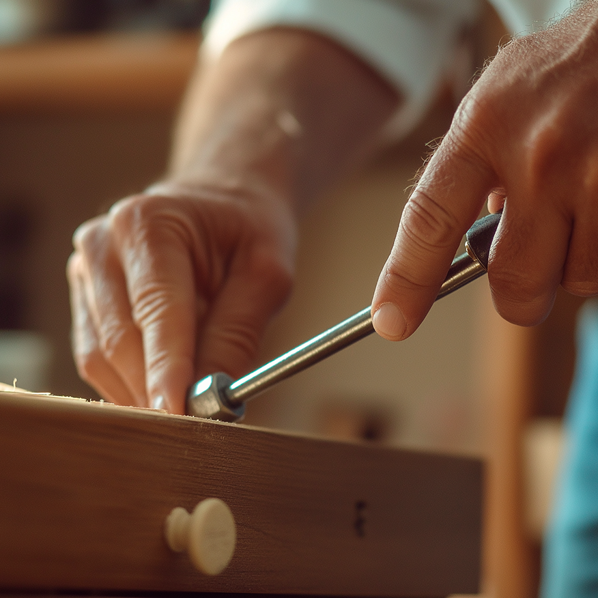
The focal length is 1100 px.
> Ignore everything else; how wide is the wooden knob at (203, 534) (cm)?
roughly 2.6 cm
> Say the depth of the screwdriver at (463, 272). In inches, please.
roughly 18.5 in
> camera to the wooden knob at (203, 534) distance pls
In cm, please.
roughly 38.9 cm
